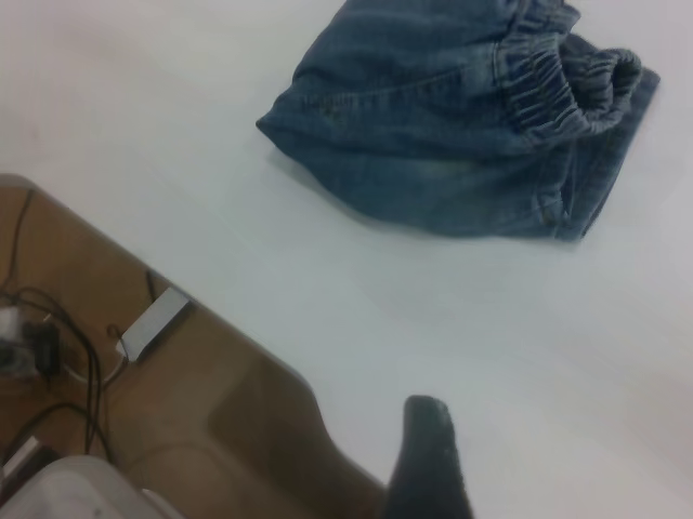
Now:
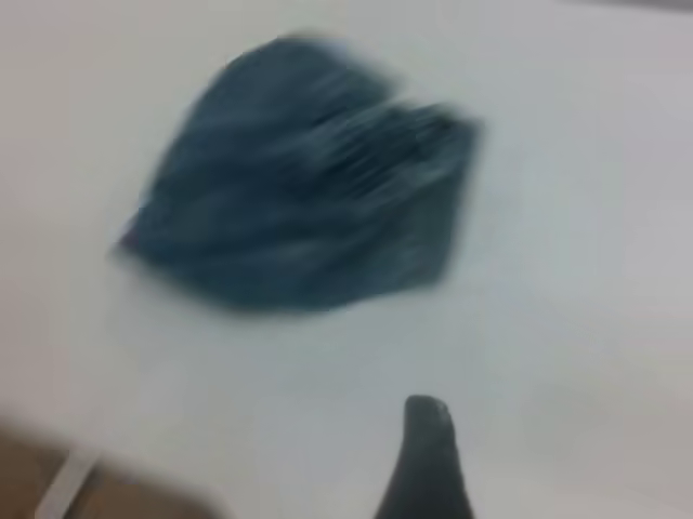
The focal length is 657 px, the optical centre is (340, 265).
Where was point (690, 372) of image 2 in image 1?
out of view
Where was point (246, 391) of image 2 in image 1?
[351, 299]
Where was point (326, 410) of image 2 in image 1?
[424, 337]
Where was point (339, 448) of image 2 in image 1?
[429, 376]
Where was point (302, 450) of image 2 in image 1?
[393, 368]
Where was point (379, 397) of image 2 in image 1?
[480, 339]
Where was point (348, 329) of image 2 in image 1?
[464, 263]
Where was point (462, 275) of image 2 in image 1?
[598, 237]
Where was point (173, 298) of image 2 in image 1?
[299, 191]
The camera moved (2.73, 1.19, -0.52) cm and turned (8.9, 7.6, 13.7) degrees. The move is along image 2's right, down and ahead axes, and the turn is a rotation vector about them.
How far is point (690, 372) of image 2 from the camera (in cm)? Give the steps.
Same point in image 1: out of view, so can't triangulate
Estimated depth ≈ 44.9 cm
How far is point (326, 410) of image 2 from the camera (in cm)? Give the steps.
Same point in image 1: (424, 337)
Lens distortion: small
Corrected for the turn = (424, 337) rotated by (-8.9, -7.6, -13.7) degrees = (365, 429)
Parallax in x = 365 − 326 = 39 px
Pixels from centre = 365 − 340 = 25 px
Depth = (focal length × move right − pixels from centre × move ahead) ÷ parallax = (657 × 2.73 − 25 × (-0.52)) ÷ 39 = (1793.61 − (-13)) ÷ 39 = 1806.61 ÷ 39 = 46.3 cm
